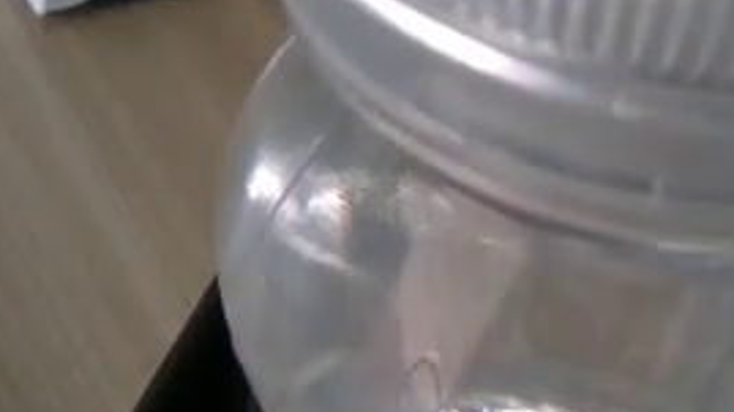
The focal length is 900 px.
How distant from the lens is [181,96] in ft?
1.651

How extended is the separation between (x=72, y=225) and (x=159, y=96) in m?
0.091

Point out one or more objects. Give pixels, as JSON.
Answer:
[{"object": "water bottle", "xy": [626, 271]}]

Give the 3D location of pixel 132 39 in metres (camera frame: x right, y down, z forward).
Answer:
(-0.129, -0.092, 0.515)

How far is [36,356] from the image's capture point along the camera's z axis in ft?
1.348

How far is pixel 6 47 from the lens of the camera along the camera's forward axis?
1.606 ft

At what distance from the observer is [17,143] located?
462mm

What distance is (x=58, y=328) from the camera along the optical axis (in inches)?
16.52

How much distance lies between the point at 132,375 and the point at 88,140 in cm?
13.0

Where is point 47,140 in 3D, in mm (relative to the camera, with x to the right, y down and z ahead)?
(-159, -33, 468)

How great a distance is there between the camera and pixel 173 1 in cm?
53.6

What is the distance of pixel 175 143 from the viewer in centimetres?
48.7

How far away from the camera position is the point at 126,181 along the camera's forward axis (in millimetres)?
467
